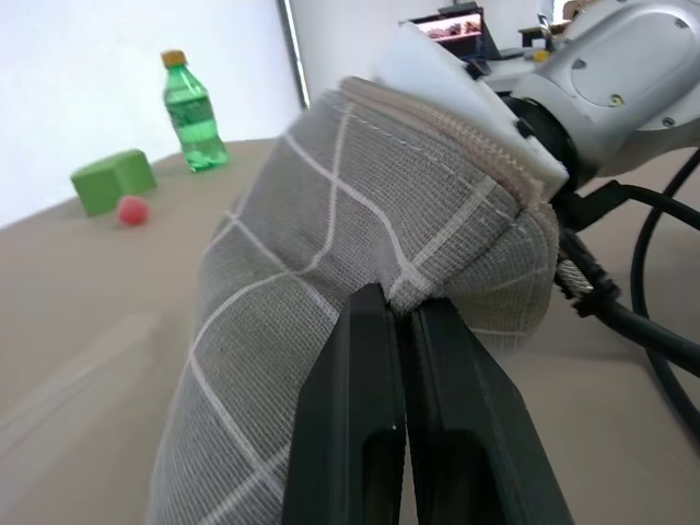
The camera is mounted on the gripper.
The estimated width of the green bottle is 62 mm.
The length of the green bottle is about 173 mm.
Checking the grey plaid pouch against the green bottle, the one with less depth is the grey plaid pouch.
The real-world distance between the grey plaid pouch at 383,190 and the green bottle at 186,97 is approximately 621 mm.
